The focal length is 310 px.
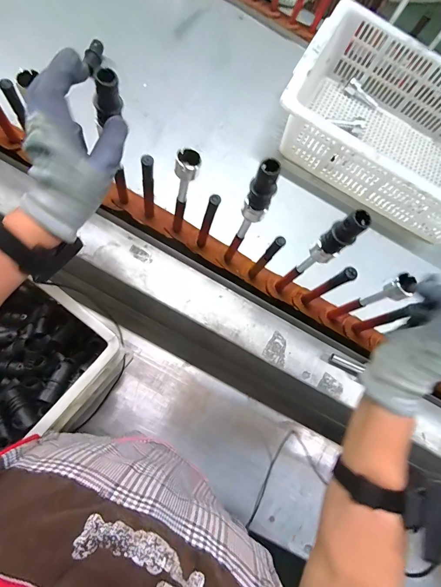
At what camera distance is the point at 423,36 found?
69.6cm

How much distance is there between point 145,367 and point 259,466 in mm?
325

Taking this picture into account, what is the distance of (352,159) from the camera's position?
613mm

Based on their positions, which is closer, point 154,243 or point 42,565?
point 42,565

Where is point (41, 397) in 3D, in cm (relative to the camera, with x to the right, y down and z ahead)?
(-28.5, 16.6, 49.5)

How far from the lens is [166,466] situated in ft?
1.09

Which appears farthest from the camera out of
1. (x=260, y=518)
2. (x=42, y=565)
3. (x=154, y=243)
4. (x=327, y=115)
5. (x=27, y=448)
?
(x=327, y=115)

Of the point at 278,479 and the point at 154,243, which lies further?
the point at 278,479

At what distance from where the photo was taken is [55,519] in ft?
0.67

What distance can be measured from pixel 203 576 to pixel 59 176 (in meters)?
0.34

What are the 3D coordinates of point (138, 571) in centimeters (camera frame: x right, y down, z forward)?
(-5.0, 17.1, 19.2)

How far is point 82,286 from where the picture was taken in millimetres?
763

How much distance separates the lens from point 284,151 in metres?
0.67

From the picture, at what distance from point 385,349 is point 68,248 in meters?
0.38

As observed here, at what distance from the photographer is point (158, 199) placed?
587mm

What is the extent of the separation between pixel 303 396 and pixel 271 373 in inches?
3.95

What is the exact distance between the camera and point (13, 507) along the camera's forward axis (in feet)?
0.65

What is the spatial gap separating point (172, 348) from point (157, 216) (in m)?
0.43

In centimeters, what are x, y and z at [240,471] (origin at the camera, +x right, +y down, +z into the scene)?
(4.3, 38.0, 66.6)

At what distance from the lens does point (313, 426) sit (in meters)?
0.78

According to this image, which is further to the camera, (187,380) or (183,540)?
(187,380)

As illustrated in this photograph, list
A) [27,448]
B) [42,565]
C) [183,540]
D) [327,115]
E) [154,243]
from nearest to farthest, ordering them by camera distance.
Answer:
[42,565] → [183,540] → [27,448] → [154,243] → [327,115]

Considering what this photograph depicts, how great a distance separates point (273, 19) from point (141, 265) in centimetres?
71.9
